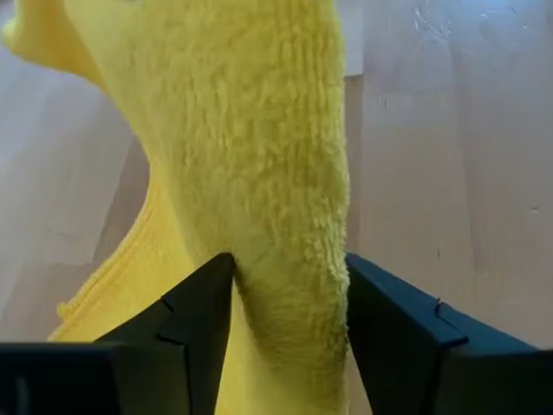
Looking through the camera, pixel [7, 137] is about 27.5 cm away.
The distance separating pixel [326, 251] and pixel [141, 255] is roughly 13.0 cm.
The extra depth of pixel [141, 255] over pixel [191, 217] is 7.6 cm.
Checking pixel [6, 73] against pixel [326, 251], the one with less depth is pixel [326, 251].
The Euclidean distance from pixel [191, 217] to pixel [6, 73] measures 32.5 cm.
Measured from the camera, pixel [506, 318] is 15.1 cm away.
